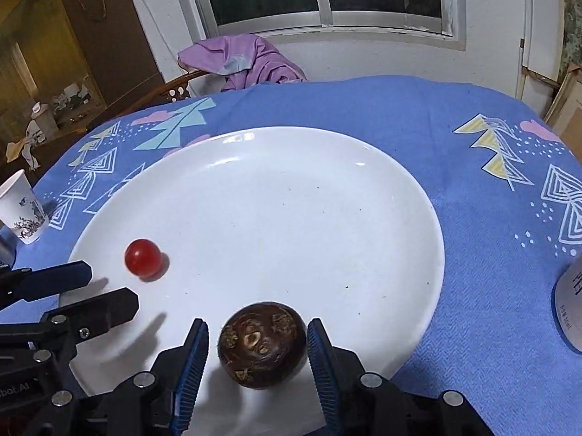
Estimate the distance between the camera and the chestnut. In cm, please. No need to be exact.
approx. 12 cm
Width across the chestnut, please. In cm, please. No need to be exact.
approx. 4 cm
